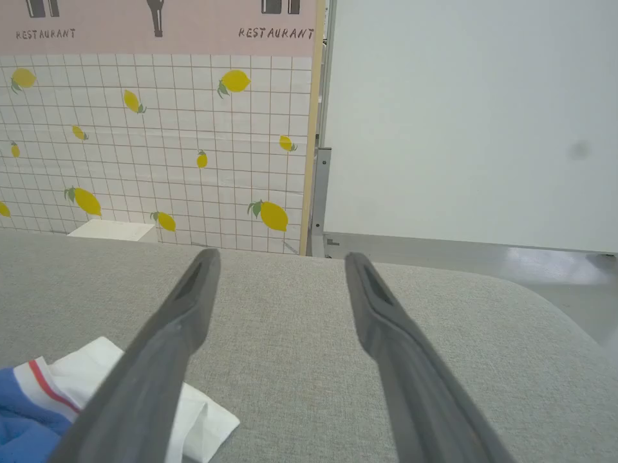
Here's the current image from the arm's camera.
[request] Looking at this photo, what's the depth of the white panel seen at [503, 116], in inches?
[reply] Close to 37.5 in.
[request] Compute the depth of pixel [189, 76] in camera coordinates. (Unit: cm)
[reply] Pixel [189, 76] sits about 76.0 cm away.
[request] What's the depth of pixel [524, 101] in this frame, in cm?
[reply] About 93.3 cm.
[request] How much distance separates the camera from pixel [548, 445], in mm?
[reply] 217 mm.
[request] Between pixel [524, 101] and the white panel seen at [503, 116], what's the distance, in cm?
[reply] The distance is about 6.2 cm.
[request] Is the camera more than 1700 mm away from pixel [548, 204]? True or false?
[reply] False
